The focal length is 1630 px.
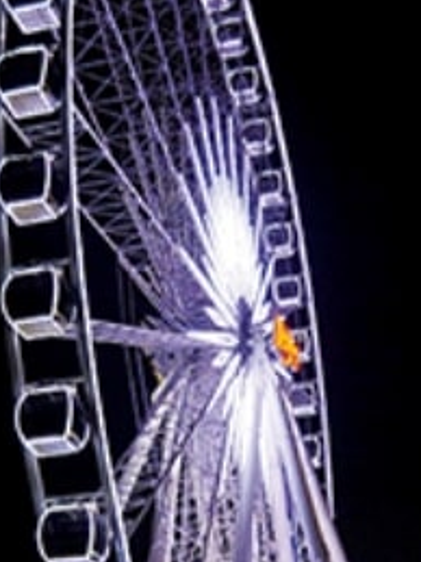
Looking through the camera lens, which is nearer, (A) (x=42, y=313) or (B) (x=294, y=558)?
(A) (x=42, y=313)

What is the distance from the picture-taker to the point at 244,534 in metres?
23.7

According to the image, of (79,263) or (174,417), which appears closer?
(79,263)

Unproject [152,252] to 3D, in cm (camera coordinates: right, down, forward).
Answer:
(-84, -41, 2394)

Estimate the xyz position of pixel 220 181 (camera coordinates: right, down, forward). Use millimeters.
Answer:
(151, -1568, 25988)

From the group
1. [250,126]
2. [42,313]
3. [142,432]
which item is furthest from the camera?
[250,126]

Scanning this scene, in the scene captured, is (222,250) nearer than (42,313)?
No

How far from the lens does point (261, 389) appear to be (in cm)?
2542

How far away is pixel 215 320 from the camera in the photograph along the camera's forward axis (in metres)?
24.8

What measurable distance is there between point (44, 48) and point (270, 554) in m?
10.4

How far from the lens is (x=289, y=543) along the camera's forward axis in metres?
25.4

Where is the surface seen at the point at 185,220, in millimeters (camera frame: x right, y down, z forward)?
(-371, -896, 24350)

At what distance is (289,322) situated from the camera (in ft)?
100

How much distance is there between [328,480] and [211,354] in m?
7.54

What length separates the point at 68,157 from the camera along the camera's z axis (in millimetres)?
20200

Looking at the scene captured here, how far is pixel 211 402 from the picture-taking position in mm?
24539

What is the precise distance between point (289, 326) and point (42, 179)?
35.1ft

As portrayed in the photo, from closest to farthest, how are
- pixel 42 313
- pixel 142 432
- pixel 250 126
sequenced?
pixel 42 313, pixel 142 432, pixel 250 126

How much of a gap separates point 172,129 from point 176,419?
14.6ft

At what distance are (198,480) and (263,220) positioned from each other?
629 cm

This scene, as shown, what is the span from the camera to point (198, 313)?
2458cm

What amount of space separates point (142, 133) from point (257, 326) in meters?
3.82

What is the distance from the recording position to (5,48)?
21.2 metres
